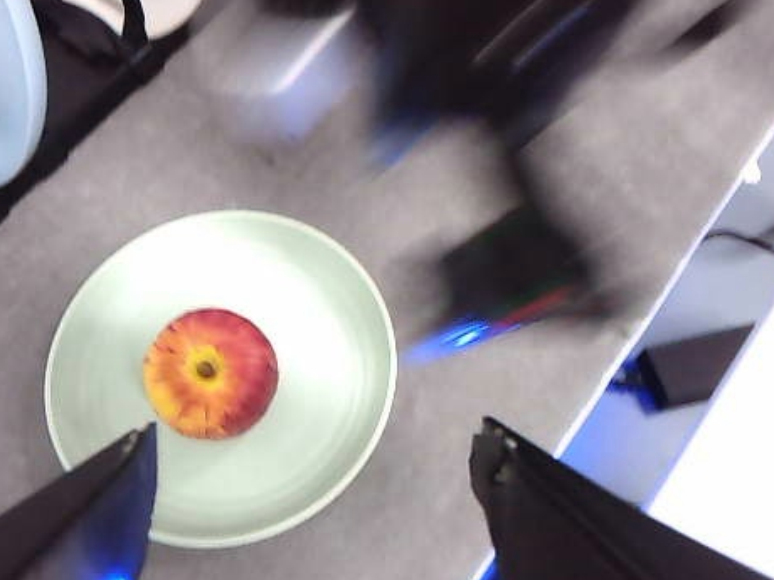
Hand cam up/down from the gripper axis for the plate at 234,491:
down
jaw tip to the apple at 209,365 distance:
25.7 cm
the plate at 234,491 lateral displacement from the jaws:
left 4.5 cm
